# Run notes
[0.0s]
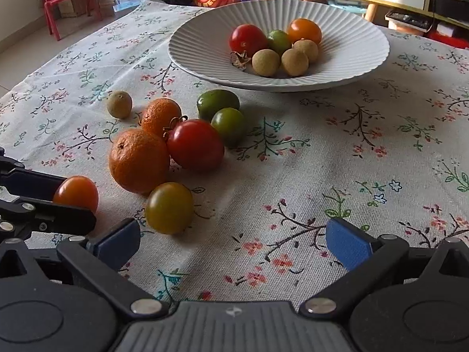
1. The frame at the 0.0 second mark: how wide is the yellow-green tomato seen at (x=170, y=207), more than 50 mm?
nope
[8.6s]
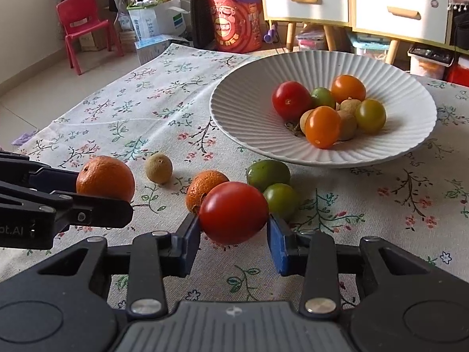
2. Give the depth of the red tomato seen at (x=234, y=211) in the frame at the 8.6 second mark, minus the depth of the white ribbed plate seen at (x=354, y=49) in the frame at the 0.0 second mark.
-114 mm
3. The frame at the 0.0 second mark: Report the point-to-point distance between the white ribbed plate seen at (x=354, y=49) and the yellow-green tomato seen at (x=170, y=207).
216 mm
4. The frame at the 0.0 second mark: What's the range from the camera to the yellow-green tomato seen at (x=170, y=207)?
155 mm
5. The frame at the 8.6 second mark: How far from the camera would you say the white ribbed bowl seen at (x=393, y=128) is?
222 mm
